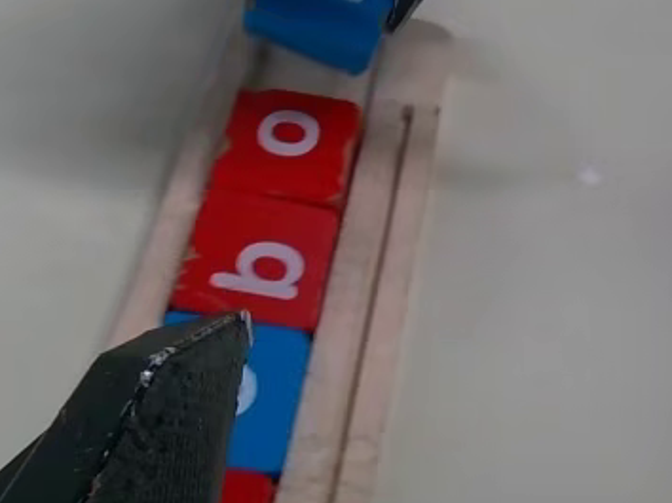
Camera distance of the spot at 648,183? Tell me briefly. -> The range from the camera to the spot at 648,183 is 0.191 metres.
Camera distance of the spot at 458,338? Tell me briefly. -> The range from the camera to the spot at 458,338 is 0.170 metres.
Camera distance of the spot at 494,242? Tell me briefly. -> The range from the camera to the spot at 494,242 is 0.182 metres.
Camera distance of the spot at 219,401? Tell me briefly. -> The range from the camera to the spot at 219,401 is 0.093 metres.
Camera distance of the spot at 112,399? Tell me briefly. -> The range from the camera to the spot at 112,399 is 0.073 metres.
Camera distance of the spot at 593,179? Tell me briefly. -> The range from the camera to the spot at 593,179 is 0.191 metres.
